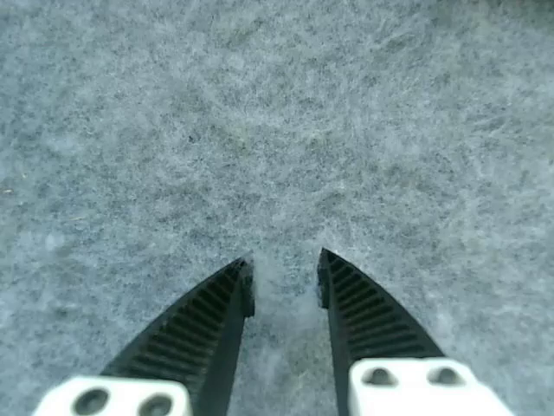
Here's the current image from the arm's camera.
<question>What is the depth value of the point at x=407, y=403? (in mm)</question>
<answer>72 mm</answer>
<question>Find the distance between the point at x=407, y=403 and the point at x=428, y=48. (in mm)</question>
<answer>112 mm</answer>
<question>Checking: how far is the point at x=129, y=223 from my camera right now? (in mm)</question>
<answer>133 mm</answer>
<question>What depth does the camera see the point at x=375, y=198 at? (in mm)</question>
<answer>129 mm</answer>
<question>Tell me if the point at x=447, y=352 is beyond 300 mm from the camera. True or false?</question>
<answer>false</answer>
